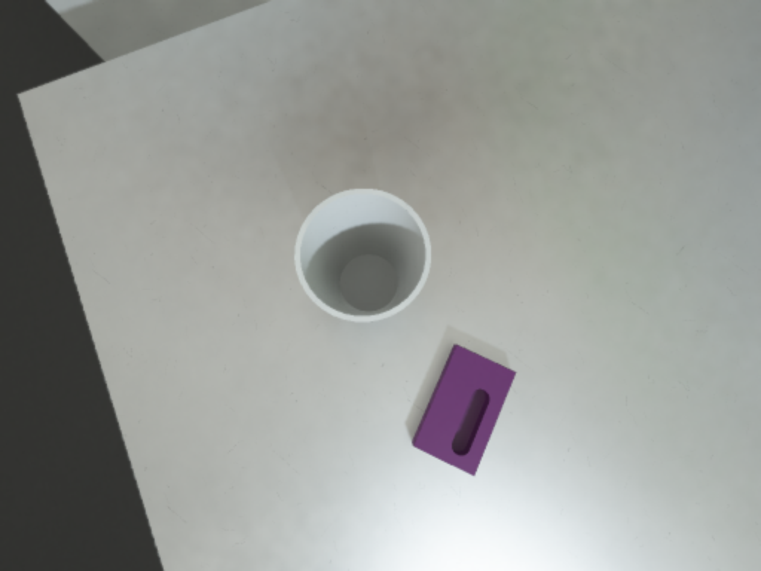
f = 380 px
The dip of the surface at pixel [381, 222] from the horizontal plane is 83 degrees.
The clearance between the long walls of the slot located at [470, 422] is 14 mm.
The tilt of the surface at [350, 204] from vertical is 7 degrees.
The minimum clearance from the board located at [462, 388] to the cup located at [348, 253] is 55 mm.
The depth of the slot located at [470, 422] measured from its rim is 12 mm.
